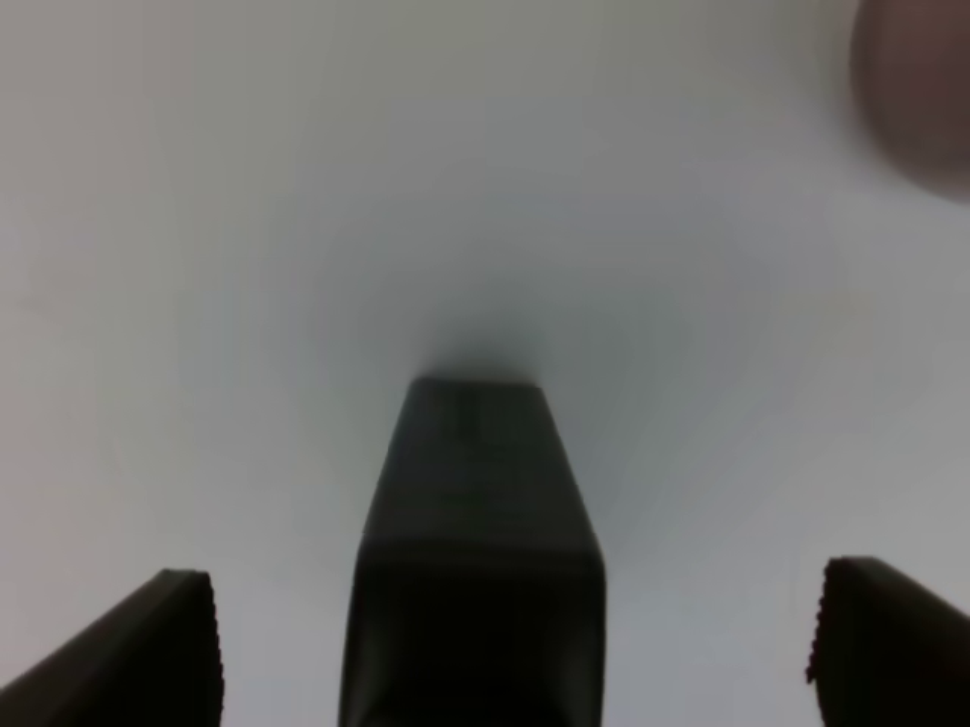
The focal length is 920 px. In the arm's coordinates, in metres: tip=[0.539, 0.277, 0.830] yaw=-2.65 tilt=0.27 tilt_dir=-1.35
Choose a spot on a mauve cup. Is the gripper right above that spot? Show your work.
Mauve cup: at (911, 44)
Where the gripper would land: (518, 592)
Gap right in the image ≈ 0.071 m
Gap up in the image ≈ 0.079 m
Image right, in the arm's axes = (cos(yaw), sin(yaw)) = (cos(-2.65), sin(-2.65)) = (-0.882, -0.472)
Image up, in the arm's axes = (-sin(yaw), cos(yaw)) = (0.472, -0.882)
Move = gap right × image right + gap up × image up = 0.071 × (-0.882, -0.472) + 0.079 × (0.472, -0.882) = (-0.025, -0.103) m
Target = tip + move = (0.539, 0.277) + (-0.025, -0.103) = (0.514, 0.174) m
Length of the move = √((-0.025)² + (-0.103)²) = 0.106 m
Lined up (within 0.02 m)? 0.106 ≥ 0.02, so no
